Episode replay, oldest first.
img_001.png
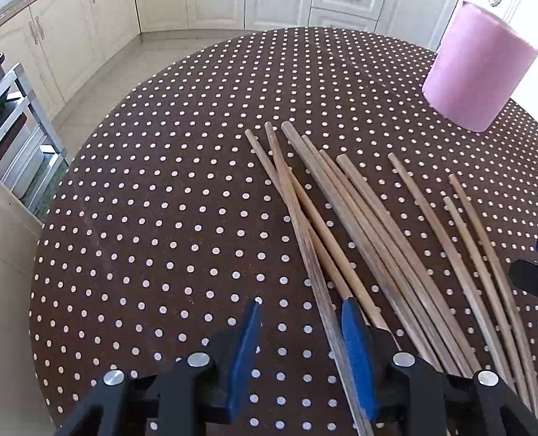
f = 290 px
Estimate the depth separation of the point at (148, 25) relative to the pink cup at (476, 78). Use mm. The point at (148, 25) sits 1383 millimeters further back.
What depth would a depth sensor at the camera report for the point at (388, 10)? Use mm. The depth is 1203 millimeters.
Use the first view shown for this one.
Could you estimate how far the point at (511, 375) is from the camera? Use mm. 107 millimeters, roughly.
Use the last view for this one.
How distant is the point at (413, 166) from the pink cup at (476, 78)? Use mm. Somewhere around 106 millimeters.
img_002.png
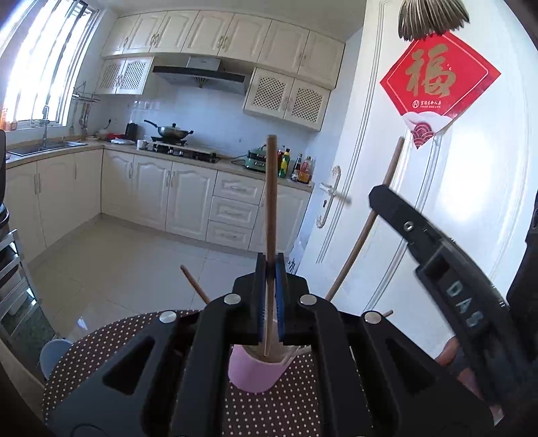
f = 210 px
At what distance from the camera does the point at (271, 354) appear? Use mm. 202 millimeters from the camera.
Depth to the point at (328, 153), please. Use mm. About 1569 millimeters.
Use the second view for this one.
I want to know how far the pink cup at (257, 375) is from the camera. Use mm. Close to 195 millimeters.
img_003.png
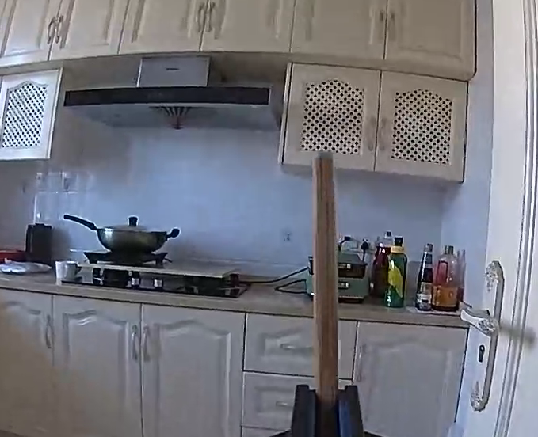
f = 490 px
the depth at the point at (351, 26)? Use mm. 1820 millimeters from the camera.
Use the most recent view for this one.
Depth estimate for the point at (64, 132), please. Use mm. Depth: 2167 millimeters.
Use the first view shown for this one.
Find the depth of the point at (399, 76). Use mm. It's about 242 millimeters away.
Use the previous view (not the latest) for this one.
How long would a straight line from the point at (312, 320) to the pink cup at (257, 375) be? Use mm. 208 millimeters or so.
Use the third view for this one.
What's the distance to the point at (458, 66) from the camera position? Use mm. It's about 1773 millimeters away.
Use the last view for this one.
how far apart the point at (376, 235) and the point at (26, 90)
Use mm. Around 1769 millimeters, point to point.
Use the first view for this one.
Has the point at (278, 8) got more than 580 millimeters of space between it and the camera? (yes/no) yes
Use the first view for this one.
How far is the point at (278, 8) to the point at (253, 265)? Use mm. 1763 millimeters
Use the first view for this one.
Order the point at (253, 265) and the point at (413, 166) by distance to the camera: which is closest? Pretty sure it's the point at (253, 265).
